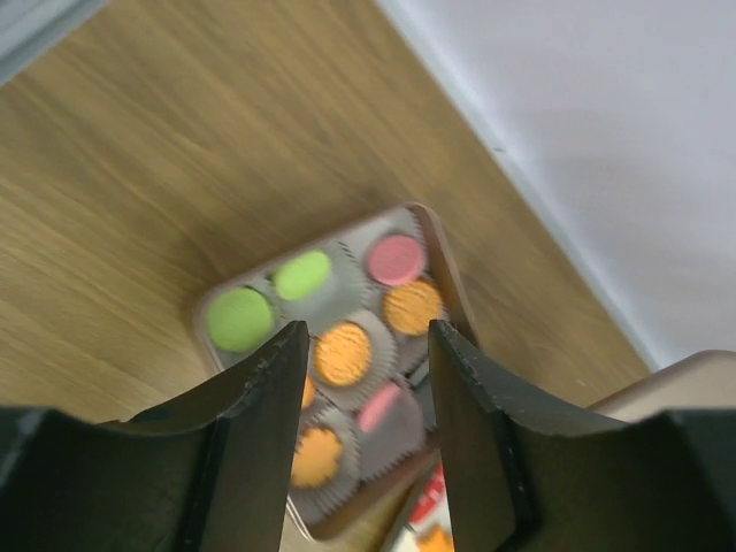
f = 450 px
The spot at (510,446) is at a depth of 64 mm.
The Euclidean distance from the spot at (244,504) to the tin at pixel (451,276) measures 286 mm.
The z-distance from the camera to the tin at pixel (451,276) is 351 mm.
